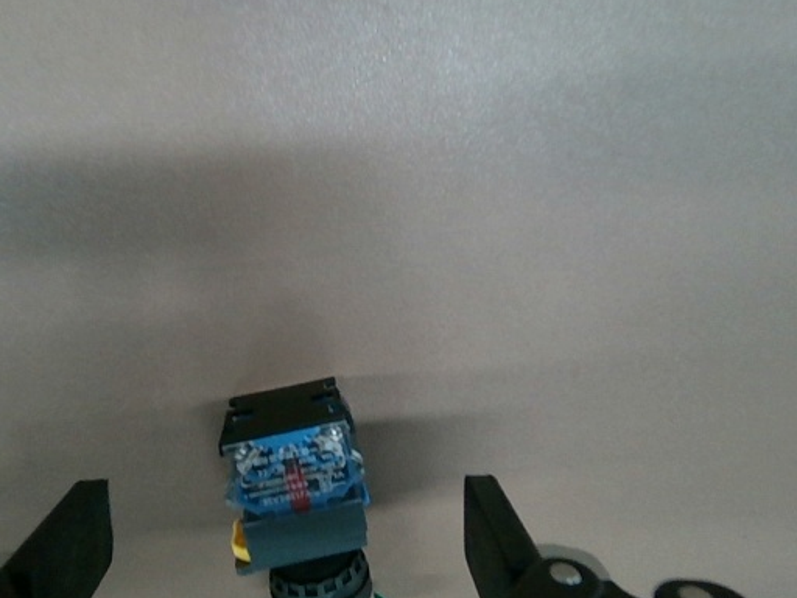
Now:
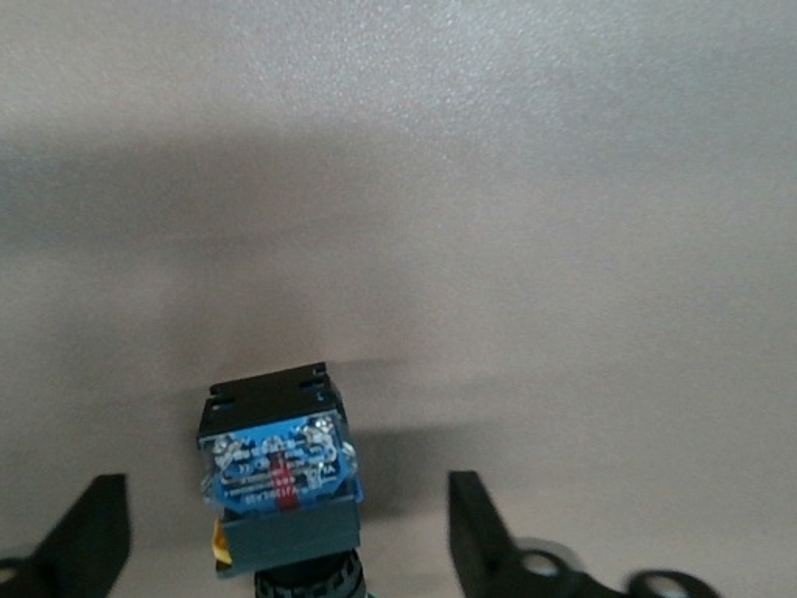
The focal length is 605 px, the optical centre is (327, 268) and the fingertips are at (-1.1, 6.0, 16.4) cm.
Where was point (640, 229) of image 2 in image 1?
[636, 238]
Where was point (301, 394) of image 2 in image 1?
[313, 406]
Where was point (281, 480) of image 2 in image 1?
[295, 485]
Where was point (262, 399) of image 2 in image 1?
[278, 411]
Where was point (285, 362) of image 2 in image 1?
[298, 376]
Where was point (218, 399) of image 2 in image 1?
[237, 411]
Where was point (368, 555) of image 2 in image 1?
[374, 554]
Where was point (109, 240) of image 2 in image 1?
[129, 259]
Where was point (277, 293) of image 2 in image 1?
[291, 313]
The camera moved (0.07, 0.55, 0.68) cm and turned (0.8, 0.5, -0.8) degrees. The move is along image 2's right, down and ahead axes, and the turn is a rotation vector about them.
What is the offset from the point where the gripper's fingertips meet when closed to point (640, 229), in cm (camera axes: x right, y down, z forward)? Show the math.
Same point in image 1: (636, 238)
Lens distortion: small
Without the rotation = (636, 238) rotated by (-0.8, -0.5, 0.8) degrees = (630, 251)
Disparity in y = 251 − 229 = 22 px
Pixels from centre = 251 − 268 = -17 px
Depth = (focal length × move down − pixels from centre × move ahead) / disparity = (605 × 0.55 − (-17) × 0.68) / 22 = (332.75 − (-11.56)) / 22 = 344.31 / 22 = 15.7 cm
Right of the camera = (x − centre x) × depth / focal length = (640 − 327) × 15.7 / 605 = 8.1 cm
Down from the camera = (y − centre y) × depth / focal length = (229 − 268) × 15.7 / 605 = -1.0 cm
Offset = (right, down, depth) − fingertips = (8.1, -1.0, 15.7) − (-1.1, 6.0, 16.4) = (9.2, -7.0, -0.7) cm
Is that point where the fingertips would close? no
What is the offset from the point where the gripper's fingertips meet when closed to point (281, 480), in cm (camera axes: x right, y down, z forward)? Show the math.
Same point in image 1: (295, 485)
Lens distortion: small
Without the rotation = (295, 485) rotated by (-0.8, -0.5, 0.8) degrees = (286, 494)
Disparity in y = 494 − 480 = 14 px
Pixels from centre = 494 − 268 = 226 px
Depth = (focal length × move down − pixels from centre × move ahead) / disparity = (605 × 0.55 − 226 × 0.68) / 14 = (332.75 − 153.68) / 14 = 179.07 / 14 = 12.8 cm
Right of the camera = (x − centre x) × depth / focal length = (281 − 327) × 12.8 / 605 = -1.0 cm
Down from the camera = (y − centre y) × depth / focal length = (480 − 268) × 12.8 / 605 = 4.5 cm
Offset = (right, down, depth) − fingertips = (-1.0, 4.5, 12.8) − (-1.1, 6.0, 16.4) = (0.1, -1.5, -3.6) cm
Is that point where the fingertips would close? no
